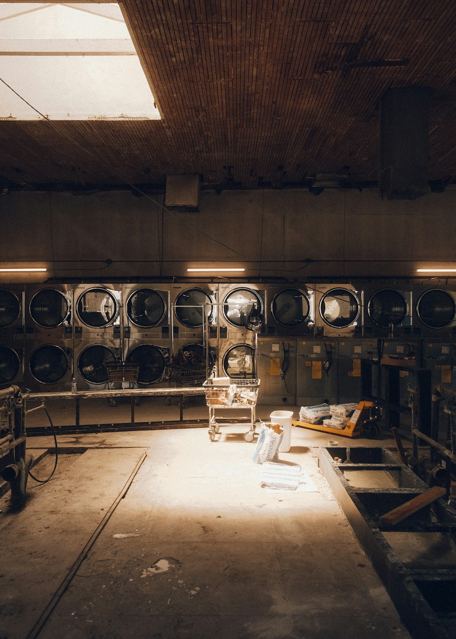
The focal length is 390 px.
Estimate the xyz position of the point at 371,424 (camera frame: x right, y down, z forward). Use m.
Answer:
(1.88, 1.37, 5.11)

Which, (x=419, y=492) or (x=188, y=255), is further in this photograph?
(x=188, y=255)

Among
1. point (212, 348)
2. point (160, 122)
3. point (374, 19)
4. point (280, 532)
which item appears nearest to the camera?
point (280, 532)

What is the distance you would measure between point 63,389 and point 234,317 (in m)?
3.58

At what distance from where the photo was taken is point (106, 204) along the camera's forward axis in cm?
837

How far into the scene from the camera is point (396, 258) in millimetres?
8258

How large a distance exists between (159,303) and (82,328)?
1547mm

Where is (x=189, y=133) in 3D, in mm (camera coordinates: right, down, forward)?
(-573, -2755, 5805)

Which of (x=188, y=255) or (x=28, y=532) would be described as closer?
(x=28, y=532)

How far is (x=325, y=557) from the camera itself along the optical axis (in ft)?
8.09

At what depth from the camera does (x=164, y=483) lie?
11.8ft

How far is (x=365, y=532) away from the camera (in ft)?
8.38

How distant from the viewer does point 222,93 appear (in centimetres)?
472

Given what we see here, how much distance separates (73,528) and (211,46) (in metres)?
4.43

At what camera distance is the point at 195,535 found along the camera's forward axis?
272 cm

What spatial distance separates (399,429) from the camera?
17.9ft

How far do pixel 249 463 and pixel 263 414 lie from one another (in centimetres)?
211

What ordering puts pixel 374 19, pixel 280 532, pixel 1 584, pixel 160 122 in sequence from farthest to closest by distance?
pixel 160 122 → pixel 374 19 → pixel 280 532 → pixel 1 584

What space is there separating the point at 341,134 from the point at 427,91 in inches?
53.1

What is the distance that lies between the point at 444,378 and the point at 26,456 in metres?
6.13

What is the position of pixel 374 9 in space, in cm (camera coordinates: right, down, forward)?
(126, -267, 337)

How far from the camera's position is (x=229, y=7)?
10.9ft

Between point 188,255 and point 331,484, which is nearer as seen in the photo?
point 331,484
